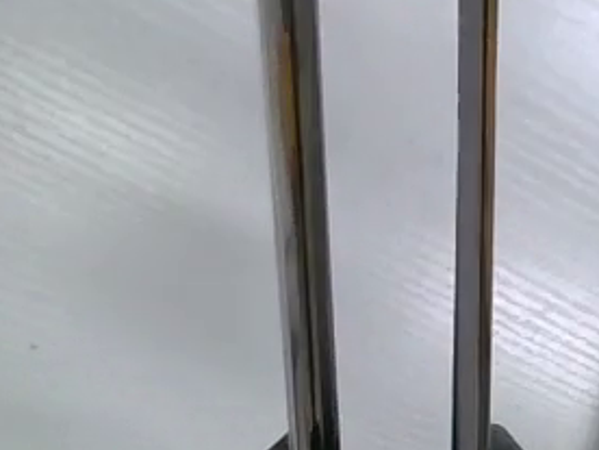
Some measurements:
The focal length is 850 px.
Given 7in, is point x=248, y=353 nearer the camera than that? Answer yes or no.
No.
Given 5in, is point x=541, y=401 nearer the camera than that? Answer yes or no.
No.
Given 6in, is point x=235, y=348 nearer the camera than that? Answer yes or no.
No.
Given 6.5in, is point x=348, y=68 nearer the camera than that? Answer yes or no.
No.
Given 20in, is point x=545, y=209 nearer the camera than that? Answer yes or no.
Yes.
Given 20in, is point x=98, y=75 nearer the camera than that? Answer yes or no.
Yes.
